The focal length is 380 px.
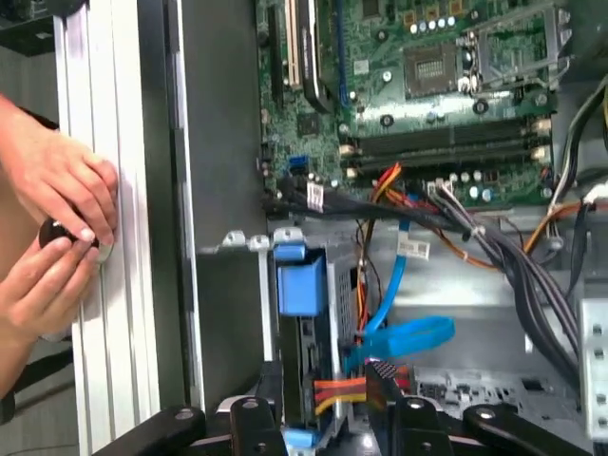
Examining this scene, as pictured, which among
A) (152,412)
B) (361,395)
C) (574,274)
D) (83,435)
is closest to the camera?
(361,395)

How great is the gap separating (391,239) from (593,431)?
0.20m

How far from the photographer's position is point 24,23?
58.28 inches

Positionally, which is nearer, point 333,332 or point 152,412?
point 333,332

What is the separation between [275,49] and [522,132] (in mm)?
227

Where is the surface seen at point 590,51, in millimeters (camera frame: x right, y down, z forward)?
(188, -118, 243)

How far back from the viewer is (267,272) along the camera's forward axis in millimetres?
219

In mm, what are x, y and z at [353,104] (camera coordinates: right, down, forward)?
(47, -114, 338)

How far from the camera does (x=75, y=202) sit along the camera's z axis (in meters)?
0.41

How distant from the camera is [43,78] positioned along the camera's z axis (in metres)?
1.66

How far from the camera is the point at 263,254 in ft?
0.72

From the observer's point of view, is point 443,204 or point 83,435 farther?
point 83,435

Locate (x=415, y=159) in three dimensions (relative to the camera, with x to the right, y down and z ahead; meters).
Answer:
(0.094, -0.061, 0.312)

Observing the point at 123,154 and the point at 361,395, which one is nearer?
the point at 361,395

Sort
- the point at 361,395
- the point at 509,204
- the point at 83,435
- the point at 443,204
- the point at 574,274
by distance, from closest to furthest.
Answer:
the point at 361,395, the point at 574,274, the point at 443,204, the point at 509,204, the point at 83,435

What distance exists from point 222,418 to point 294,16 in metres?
0.35

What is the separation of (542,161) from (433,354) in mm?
184

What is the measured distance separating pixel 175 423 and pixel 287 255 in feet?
0.39

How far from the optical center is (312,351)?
213 millimetres

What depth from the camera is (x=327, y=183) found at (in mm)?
346

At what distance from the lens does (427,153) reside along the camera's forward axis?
1.024 ft

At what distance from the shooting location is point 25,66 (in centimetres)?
169.1

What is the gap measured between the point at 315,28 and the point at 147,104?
0.456 ft
